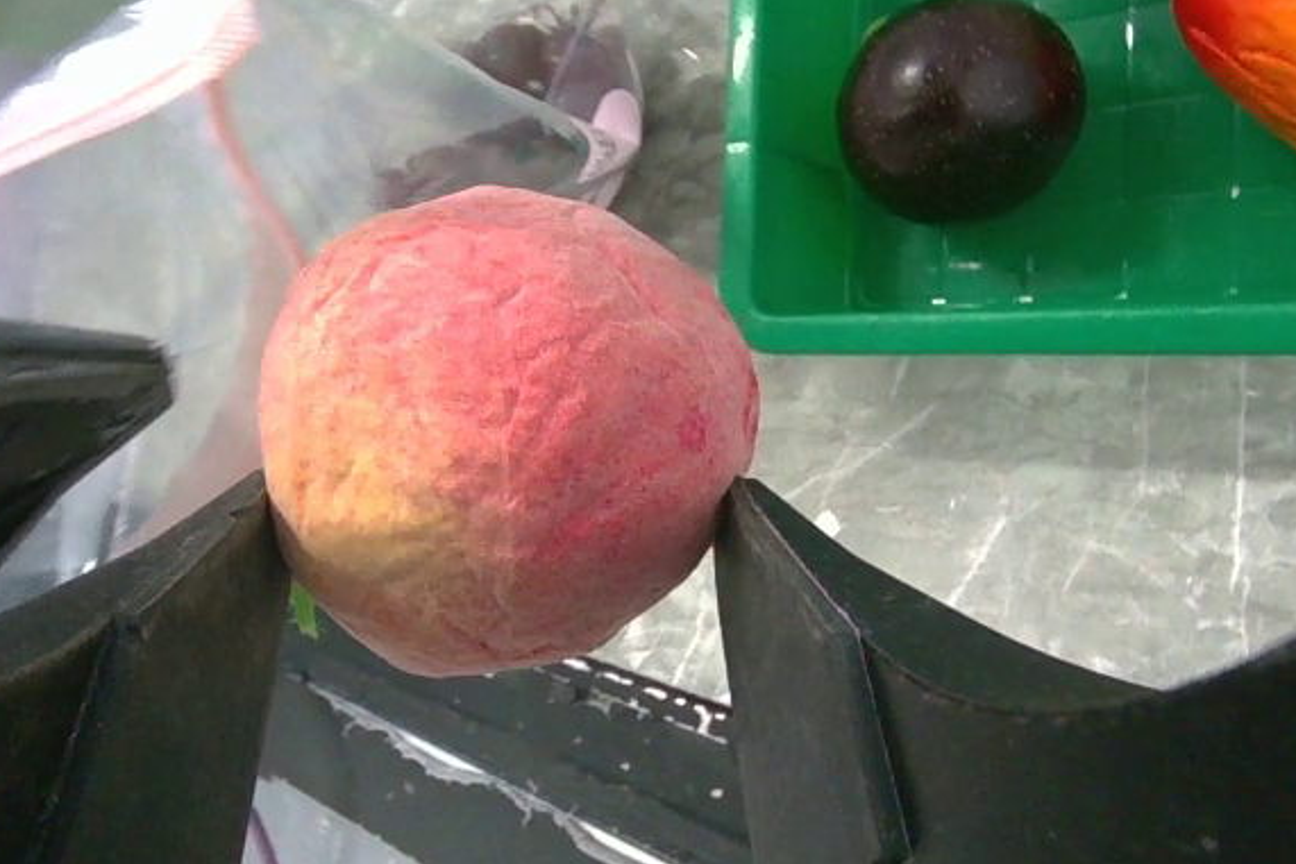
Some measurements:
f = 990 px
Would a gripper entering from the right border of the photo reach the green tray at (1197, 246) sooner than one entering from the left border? yes
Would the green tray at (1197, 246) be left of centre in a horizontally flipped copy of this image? yes
